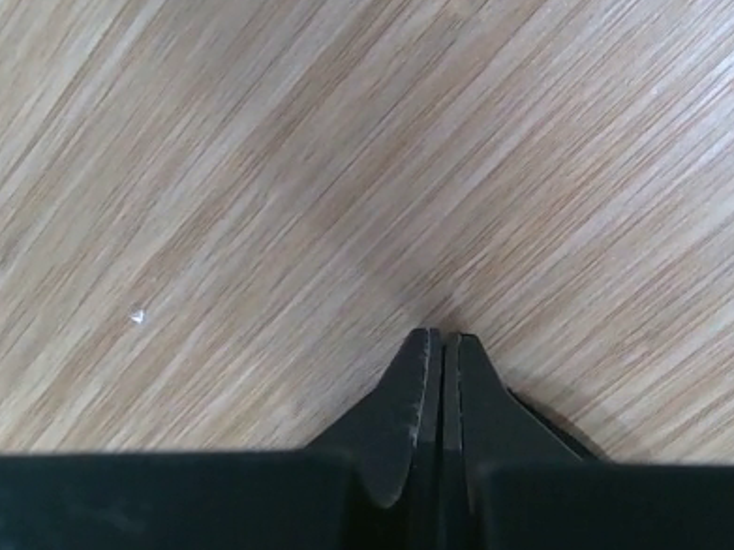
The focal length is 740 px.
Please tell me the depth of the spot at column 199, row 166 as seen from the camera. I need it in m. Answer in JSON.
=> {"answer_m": 0.151}
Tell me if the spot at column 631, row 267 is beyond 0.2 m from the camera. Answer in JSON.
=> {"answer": false}
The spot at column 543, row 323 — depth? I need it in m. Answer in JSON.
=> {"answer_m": 0.146}
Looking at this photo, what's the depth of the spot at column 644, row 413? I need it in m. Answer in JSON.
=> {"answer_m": 0.148}
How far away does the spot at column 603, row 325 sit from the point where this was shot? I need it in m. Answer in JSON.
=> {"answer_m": 0.143}
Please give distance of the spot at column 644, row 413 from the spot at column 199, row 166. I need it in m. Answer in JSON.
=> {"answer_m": 0.104}
